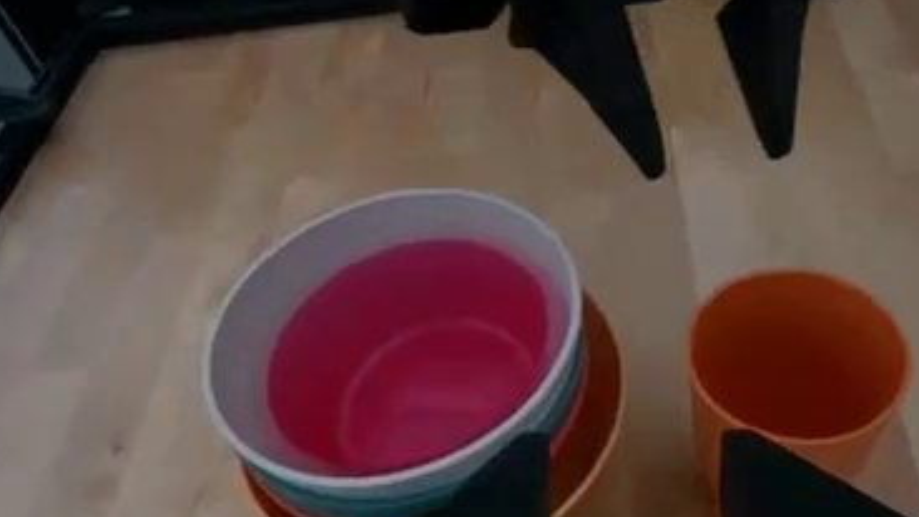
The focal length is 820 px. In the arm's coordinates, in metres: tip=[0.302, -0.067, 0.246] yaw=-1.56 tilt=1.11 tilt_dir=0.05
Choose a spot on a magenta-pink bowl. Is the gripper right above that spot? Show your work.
Magenta-pink bowl: pixel (413, 362)
Where the gripper would land: below the picture
Gap right in the picture ≈ -0.094 m
Gap up in the picture ≈ 0.187 m
Picture right, in the arm's axes = (cos(yaw), sin(yaw)) = (cos(-1.56), sin(-1.56)) = (0.011, -1.000)
Picture up, in the arm's axes = (-sin(yaw), cos(yaw)) = (1.000, 0.011)
Move = gap right × picture right + gap up × picture up = -0.094 × (0.011, -1.000) + 0.187 × (1.000, 0.011) = (0.186, 0.096) m
Target = tip + move = (0.302, -0.067) + (0.186, 0.096) = (0.488, 0.029) m
Distance to move = √(0.186² + 0.096²) = 0.209 m
Lined up (within 0.02 m)? 0.209 ≥ 0.02, so no
